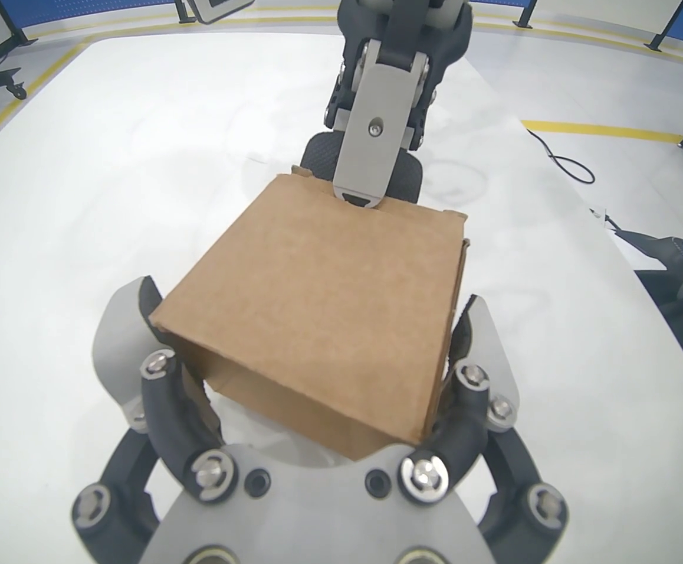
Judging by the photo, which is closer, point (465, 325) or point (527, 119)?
point (465, 325)

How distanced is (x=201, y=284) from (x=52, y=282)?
171 mm

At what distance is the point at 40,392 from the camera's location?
13.5 cm

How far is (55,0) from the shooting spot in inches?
72.70

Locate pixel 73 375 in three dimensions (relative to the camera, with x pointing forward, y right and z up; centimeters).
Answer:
(14.2, -15.2, -5.3)

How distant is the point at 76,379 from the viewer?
5.56 inches

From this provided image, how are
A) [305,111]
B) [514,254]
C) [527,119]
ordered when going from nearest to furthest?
[514,254] < [305,111] < [527,119]

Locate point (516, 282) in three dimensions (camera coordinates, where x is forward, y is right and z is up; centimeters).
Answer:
(20.8, 12.6, 0.0)

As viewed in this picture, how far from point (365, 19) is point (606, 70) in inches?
123.03

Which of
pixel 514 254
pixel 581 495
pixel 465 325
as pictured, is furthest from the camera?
pixel 514 254

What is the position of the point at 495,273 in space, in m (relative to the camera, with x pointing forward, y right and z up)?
(0.210, 0.112, 0.006)

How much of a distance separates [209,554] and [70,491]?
0.439ft

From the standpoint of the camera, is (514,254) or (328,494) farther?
(514,254)

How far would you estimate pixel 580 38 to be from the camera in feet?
7.844

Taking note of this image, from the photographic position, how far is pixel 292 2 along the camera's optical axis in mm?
2219

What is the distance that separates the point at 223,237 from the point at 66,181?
24.3 centimetres

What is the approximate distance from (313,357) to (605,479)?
179 millimetres

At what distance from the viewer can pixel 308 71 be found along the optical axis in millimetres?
366

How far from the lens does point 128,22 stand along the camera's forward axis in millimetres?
2163

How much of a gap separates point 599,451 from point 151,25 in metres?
3.482

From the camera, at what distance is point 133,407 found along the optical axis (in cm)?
7.4

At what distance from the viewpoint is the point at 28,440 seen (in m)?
0.121

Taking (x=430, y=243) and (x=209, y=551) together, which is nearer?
(x=209, y=551)
